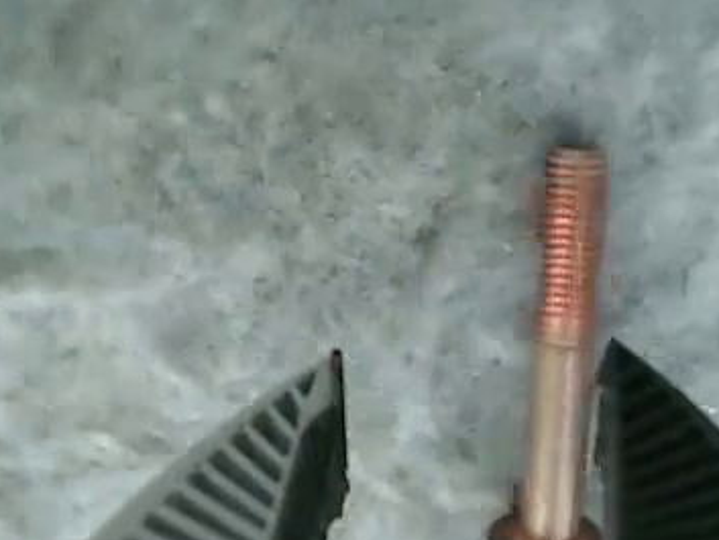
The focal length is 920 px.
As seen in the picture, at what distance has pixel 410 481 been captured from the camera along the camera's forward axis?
15.2 cm

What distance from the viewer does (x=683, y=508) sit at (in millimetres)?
93

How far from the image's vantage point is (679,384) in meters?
0.140

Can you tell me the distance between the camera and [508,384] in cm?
14.4

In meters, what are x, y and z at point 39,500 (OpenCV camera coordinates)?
(-0.054, 0.039, 0.163)

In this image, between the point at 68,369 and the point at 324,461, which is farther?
the point at 68,369

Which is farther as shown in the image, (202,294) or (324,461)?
(202,294)

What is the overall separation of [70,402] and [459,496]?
0.216 ft

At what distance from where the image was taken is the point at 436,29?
0.126m

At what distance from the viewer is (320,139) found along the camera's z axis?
0.134 meters

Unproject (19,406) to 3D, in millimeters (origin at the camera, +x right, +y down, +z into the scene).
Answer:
(-56, 23, 157)

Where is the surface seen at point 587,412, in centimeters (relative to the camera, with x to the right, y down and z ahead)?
(3.6, 2.2, 14.1)

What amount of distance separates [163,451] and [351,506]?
0.107ft

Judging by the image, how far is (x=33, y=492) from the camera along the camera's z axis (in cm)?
16.3

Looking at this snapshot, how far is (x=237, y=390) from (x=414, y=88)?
5.7cm

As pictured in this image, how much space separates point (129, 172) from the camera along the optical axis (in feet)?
0.458

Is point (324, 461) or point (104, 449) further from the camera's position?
point (104, 449)

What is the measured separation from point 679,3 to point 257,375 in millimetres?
84

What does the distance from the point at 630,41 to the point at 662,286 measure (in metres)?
0.037

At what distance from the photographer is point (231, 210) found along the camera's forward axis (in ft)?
0.458

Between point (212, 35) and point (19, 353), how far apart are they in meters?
0.062
